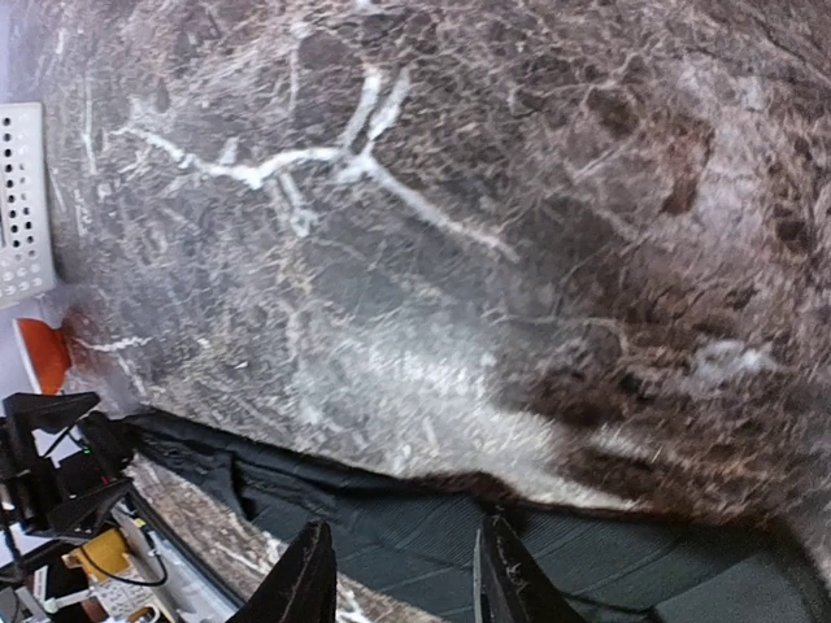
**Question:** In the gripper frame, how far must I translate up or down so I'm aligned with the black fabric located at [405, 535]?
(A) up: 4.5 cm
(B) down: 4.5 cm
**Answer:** (B)

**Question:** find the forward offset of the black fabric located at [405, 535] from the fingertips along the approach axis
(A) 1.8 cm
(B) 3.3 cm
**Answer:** (B)

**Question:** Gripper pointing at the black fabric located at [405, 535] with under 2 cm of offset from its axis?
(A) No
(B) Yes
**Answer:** (A)

